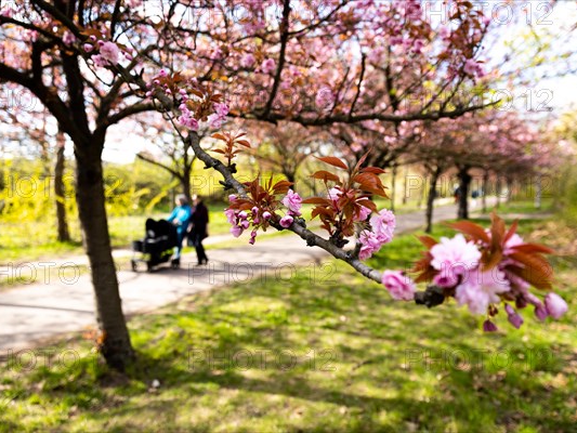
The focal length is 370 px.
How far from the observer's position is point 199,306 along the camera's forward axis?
6107 millimetres

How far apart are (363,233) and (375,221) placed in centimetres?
6

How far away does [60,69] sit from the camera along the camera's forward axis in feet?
22.3

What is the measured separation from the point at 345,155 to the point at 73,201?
9.04 metres

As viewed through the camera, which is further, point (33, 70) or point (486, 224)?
point (486, 224)

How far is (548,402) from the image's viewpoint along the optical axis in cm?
375

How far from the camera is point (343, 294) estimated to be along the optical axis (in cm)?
696

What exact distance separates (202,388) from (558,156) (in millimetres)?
28558

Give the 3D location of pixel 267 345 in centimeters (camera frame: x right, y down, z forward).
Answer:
(-27, 170, 488)

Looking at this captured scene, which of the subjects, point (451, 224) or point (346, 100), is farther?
point (346, 100)

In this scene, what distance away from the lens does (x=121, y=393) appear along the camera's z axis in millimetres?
3959

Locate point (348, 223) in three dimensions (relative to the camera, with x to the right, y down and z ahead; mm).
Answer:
(202, 24, 1251)

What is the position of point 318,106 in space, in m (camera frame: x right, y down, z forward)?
(0.43, -1.53, 5.17)

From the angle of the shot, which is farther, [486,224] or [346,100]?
[486,224]

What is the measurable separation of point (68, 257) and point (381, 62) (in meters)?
8.96

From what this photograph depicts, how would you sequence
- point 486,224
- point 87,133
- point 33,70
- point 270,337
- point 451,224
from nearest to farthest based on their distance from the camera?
point 451,224, point 33,70, point 87,133, point 270,337, point 486,224

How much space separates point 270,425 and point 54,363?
2.67 meters

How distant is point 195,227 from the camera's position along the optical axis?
28.9 feet

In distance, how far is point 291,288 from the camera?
7.15m

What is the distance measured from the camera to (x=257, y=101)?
4957mm

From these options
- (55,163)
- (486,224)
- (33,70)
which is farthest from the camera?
(486,224)

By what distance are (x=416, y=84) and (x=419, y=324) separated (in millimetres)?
3534

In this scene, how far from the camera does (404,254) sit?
10.0 m
